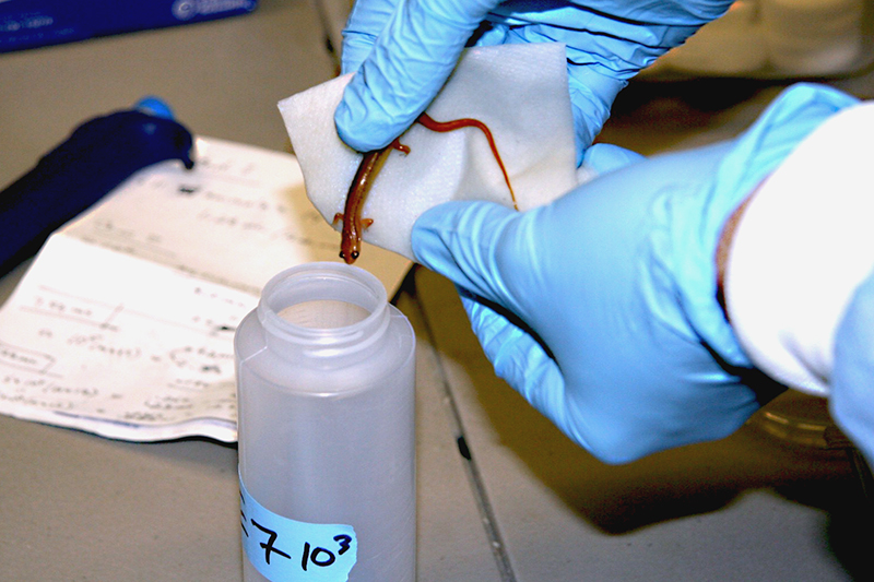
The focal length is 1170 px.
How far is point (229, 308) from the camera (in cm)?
52.2
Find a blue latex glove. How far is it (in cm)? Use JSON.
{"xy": [623, 288], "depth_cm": 36.9}
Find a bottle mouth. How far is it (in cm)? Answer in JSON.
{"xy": [325, 307], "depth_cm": 38.4}
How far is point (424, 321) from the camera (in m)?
0.525
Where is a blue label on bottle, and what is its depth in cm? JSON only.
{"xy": [295, 545], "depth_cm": 36.0}
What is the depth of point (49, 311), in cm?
51.7
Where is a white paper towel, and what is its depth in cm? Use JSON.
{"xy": [453, 154], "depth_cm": 44.1}
